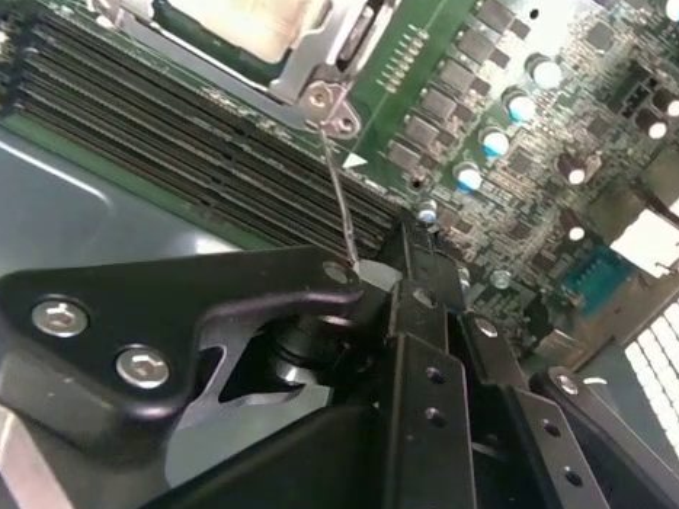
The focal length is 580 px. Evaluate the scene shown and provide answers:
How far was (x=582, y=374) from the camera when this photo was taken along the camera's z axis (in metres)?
0.203

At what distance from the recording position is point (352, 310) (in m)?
0.110

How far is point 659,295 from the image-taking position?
18.5 cm

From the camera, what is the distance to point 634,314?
0.192m

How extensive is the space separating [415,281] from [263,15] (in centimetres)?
10.1

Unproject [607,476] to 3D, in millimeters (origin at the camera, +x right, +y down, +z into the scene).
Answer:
(46, 38, 95)

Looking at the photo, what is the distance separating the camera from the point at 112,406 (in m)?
0.065

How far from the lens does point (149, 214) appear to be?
21.6 centimetres

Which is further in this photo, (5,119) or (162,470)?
(5,119)

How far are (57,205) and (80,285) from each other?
14.7cm

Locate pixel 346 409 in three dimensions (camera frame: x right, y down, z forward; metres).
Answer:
(0.001, 0.023, 0.085)

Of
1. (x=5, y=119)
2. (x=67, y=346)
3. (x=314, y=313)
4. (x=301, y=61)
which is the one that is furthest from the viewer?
(x=5, y=119)

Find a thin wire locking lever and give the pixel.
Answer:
(335, 176)

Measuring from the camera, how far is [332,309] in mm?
105

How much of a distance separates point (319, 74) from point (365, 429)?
0.438ft

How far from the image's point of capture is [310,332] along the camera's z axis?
10.5 centimetres

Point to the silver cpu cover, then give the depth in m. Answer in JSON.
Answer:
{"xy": [354, 29], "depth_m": 0.178}

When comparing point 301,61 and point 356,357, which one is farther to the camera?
point 301,61

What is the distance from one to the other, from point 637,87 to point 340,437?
153 mm
